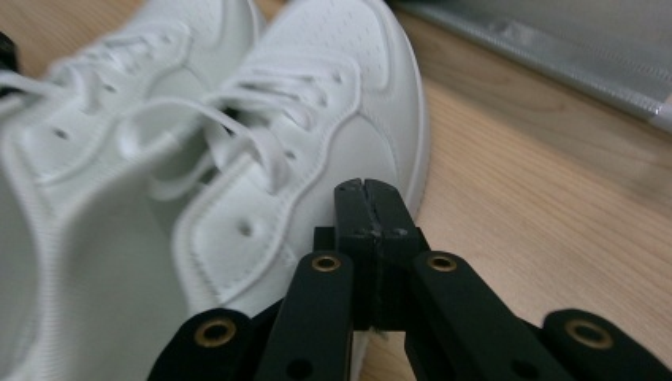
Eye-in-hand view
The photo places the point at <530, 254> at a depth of 6.3 in.
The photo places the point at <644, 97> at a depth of 6.9 in.
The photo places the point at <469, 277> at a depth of 2.7 in.
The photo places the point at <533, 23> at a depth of 8.4 in.
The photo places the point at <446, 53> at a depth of 8.7 in.
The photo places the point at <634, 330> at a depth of 5.5 in.
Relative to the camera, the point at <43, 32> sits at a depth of 12.9 in.
